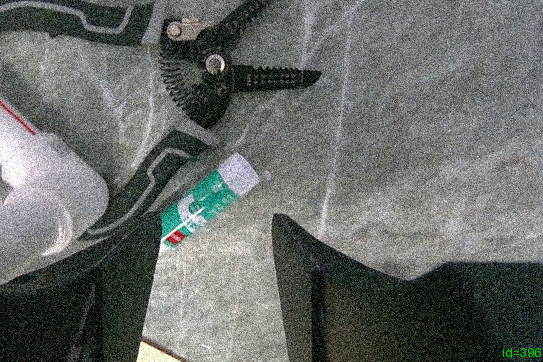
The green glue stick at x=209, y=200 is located 0.02 metres from the end effector's fingertips.
